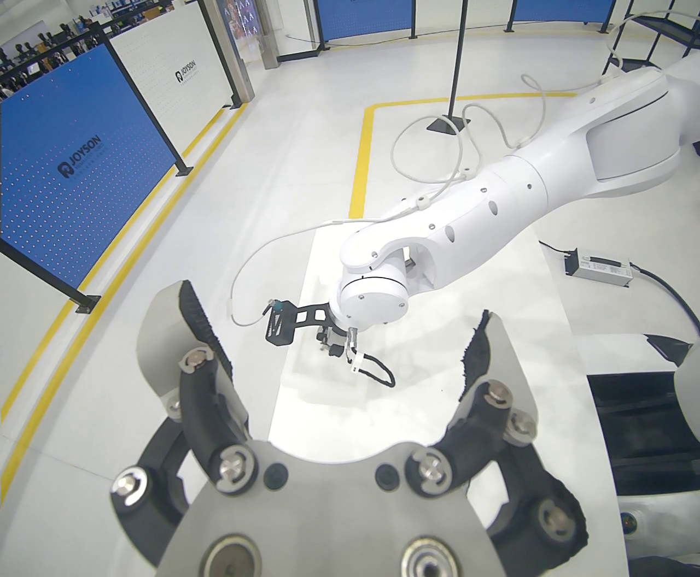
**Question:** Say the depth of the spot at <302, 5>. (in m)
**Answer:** 3.548 m

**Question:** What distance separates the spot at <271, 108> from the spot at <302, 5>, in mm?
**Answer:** 2043 mm

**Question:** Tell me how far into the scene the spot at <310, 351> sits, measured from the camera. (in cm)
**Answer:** 57.2 cm

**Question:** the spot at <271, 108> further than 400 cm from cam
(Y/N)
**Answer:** N

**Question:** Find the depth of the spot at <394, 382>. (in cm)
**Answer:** 51.3 cm

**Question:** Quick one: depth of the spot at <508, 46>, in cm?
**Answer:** 308.5 cm

